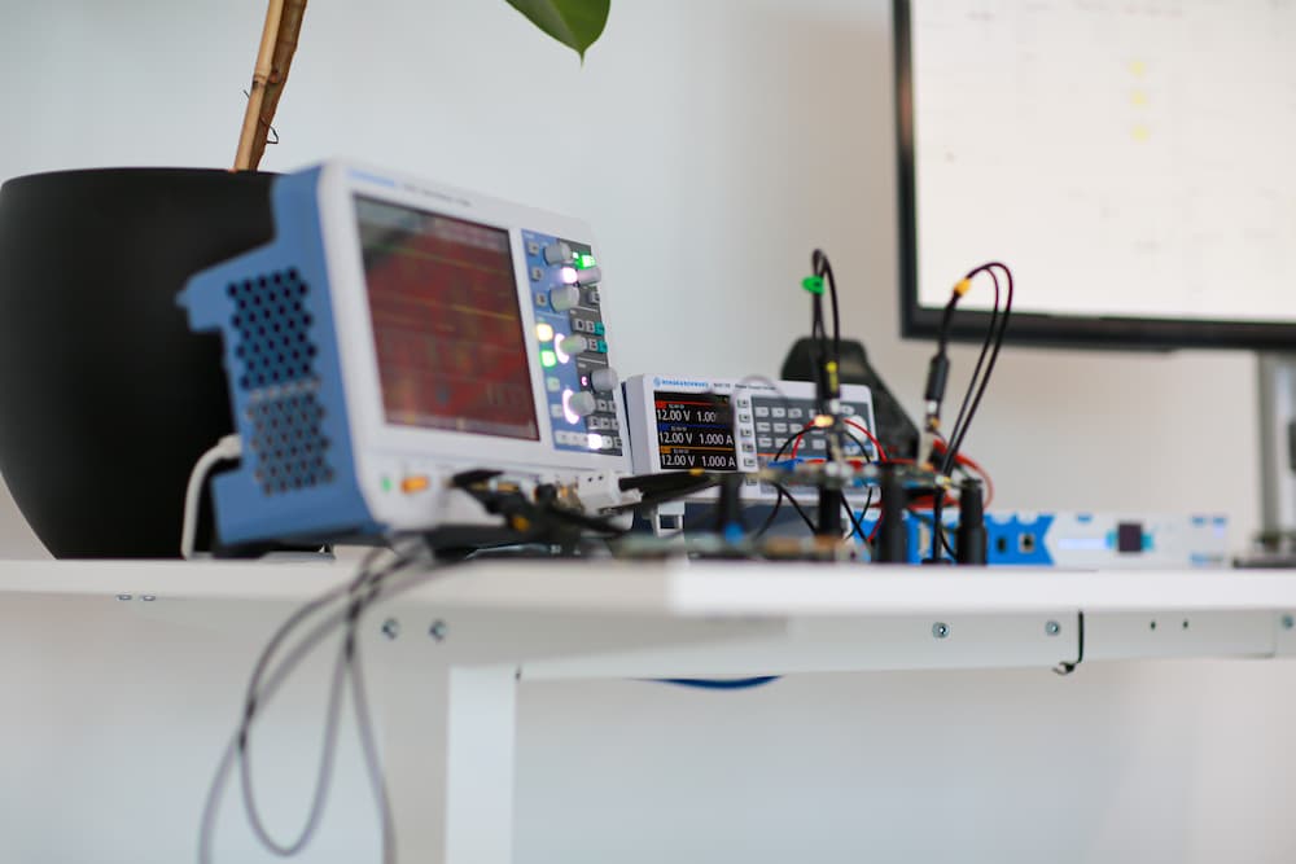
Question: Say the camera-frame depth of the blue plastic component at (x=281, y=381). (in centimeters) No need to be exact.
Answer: ~99 cm

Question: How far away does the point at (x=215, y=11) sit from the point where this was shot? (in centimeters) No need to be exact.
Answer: ~158 cm

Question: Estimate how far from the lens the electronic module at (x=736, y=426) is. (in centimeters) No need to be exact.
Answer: ~124 cm

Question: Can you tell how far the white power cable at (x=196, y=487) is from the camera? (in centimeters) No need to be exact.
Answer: ~109 cm

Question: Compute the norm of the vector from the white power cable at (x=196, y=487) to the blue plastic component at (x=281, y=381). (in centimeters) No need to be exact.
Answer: ~13 cm

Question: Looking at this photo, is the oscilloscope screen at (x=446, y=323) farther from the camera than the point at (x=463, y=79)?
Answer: No

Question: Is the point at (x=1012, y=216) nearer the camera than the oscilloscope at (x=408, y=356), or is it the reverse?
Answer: The oscilloscope at (x=408, y=356)

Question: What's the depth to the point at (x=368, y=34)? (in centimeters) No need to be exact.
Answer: ~163 cm

